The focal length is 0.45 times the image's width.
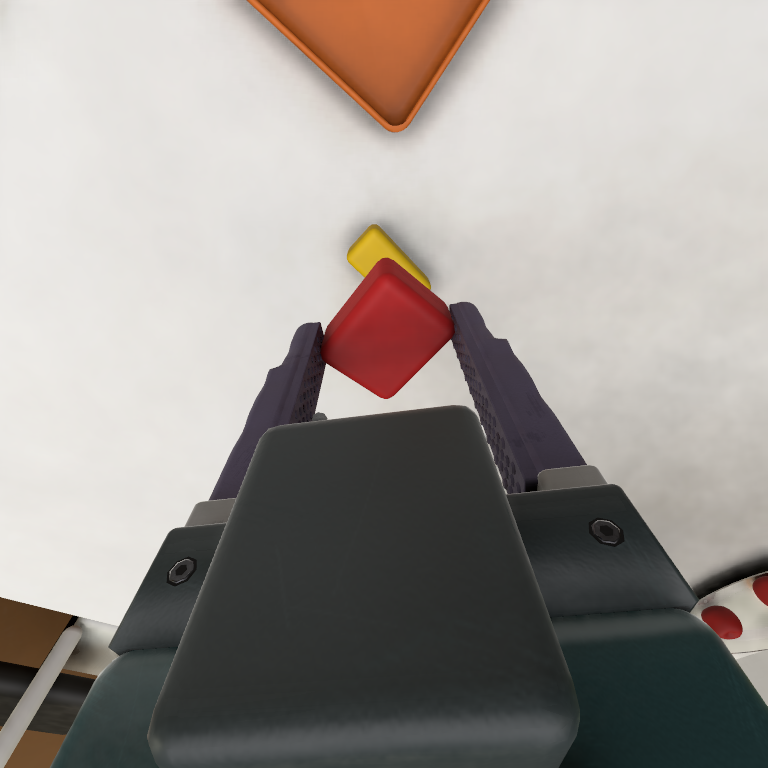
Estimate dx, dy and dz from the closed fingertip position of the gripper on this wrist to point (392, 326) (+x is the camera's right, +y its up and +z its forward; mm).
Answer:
(2, -2, -22)

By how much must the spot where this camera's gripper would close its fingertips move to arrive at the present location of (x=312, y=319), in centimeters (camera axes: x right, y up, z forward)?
(-5.9, 2.7, 12.5)

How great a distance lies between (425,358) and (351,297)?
42mm

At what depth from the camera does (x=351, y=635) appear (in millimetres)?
29

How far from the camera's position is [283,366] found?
0.13 m

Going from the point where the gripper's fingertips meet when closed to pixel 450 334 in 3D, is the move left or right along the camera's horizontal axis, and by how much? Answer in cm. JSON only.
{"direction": "right", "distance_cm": 2.6}

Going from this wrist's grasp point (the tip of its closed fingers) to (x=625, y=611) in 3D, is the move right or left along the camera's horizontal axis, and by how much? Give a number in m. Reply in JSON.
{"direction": "right", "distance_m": 0.030}

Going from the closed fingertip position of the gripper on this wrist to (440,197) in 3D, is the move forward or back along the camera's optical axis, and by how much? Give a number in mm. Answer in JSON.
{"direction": "forward", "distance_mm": 77}

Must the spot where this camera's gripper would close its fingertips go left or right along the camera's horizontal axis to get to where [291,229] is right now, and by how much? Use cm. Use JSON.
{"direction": "left", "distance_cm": 6.6}

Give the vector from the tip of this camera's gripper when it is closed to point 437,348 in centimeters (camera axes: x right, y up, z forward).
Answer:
(2.1, -1.0, -1.6)

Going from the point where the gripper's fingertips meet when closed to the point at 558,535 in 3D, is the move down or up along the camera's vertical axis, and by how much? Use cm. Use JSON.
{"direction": "down", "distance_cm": 4.8}

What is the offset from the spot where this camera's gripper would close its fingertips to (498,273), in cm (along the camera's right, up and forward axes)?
(8.5, 5.8, 10.7)

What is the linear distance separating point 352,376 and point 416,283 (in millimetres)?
48

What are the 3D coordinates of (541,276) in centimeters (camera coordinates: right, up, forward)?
(11.9, 8.1, 27.5)

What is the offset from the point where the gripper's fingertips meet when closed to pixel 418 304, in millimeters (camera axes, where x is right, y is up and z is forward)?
(12, 6, -27)

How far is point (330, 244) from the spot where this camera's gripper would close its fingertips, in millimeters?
126

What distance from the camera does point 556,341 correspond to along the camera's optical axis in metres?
0.31

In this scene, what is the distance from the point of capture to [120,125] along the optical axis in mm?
219

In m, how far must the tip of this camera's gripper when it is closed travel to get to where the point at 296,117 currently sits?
0.15

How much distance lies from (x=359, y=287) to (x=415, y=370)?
0.04m
